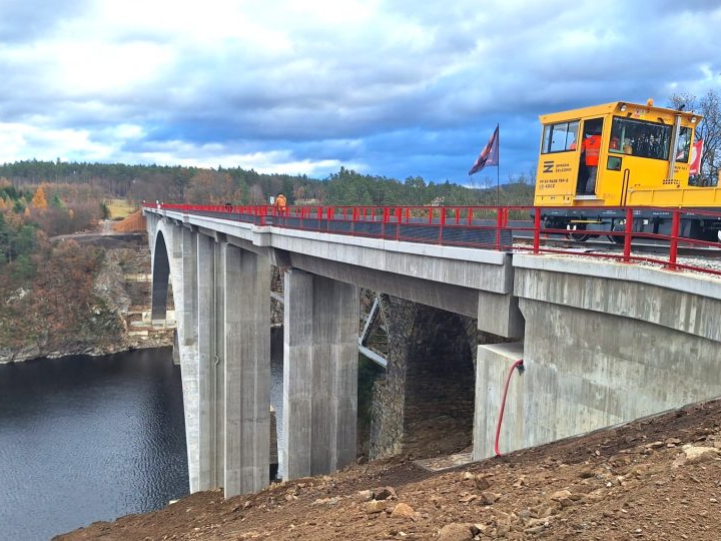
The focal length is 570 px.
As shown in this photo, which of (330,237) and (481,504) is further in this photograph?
(330,237)

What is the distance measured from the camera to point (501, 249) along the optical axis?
8647 millimetres

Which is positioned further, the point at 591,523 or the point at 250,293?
the point at 250,293

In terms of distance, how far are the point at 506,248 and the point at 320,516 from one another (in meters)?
4.69

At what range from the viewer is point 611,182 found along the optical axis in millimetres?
12408

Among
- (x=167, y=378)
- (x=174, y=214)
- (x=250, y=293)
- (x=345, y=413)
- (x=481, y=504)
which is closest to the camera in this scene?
(x=481, y=504)

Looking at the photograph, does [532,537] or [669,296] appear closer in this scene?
[532,537]

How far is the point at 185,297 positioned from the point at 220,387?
1177cm

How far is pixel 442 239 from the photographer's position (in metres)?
10.1

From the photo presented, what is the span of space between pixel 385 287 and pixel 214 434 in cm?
2040

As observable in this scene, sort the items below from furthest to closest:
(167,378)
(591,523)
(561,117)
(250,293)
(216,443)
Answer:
(167,378), (216,443), (250,293), (561,117), (591,523)

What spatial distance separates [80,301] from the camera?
240ft

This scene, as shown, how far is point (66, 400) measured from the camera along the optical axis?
49.1 m

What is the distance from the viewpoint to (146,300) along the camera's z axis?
7724 centimetres

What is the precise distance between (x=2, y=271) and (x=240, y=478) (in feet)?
216

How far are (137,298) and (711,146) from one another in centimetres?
6950

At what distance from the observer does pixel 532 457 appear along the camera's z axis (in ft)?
23.3

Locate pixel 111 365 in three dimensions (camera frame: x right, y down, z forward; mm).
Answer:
(-27786, 10571, 62107)

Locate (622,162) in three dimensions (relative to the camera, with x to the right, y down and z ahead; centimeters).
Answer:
(555, -229, 1251)

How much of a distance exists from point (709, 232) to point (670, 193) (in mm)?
1141

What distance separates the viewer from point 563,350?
7.29m

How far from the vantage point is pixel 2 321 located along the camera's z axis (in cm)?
6794

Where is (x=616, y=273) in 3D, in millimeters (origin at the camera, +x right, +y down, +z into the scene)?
(2892, 29, 6674)
